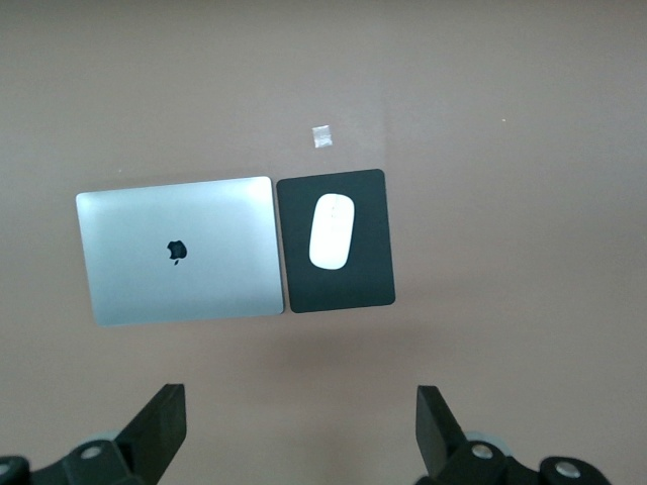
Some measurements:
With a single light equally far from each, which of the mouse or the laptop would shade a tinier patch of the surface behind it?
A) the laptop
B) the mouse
B

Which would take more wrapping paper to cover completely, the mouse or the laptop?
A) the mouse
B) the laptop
B

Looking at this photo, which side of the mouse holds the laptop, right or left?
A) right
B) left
B

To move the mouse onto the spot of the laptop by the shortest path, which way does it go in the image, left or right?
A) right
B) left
B

